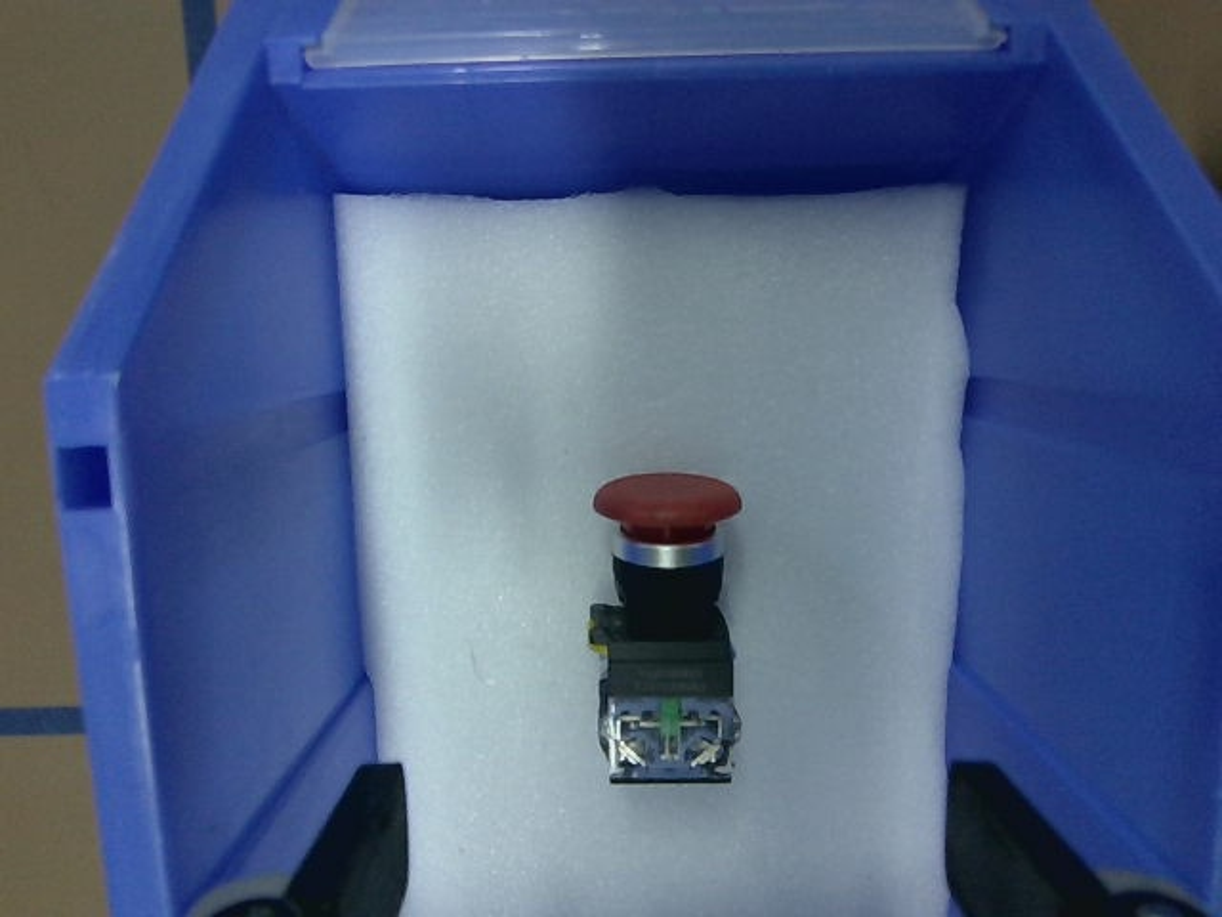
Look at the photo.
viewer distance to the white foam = 245 millimeters
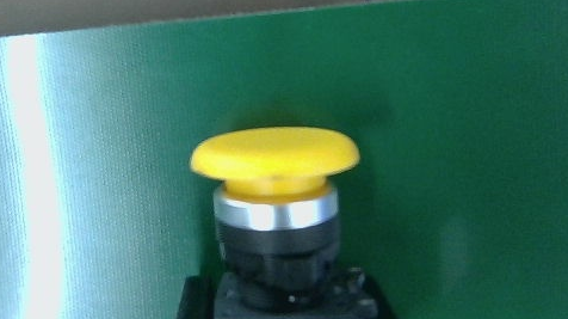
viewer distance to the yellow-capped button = 131 millimeters
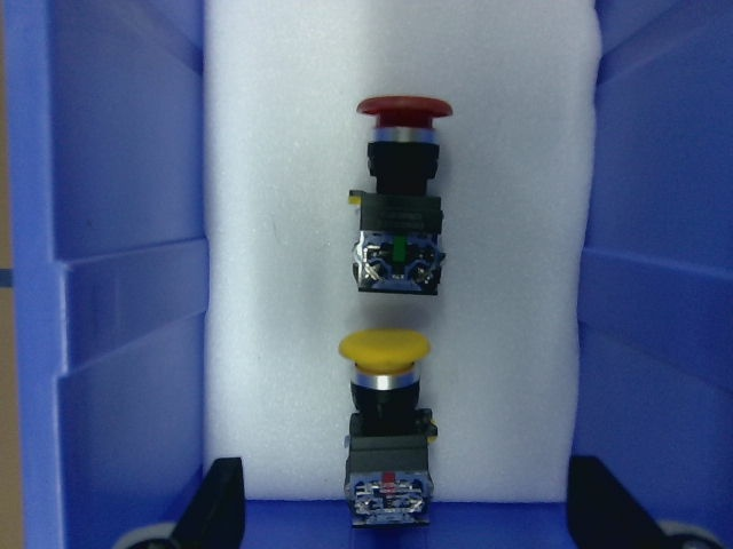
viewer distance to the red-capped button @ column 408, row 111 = 199 millimeters
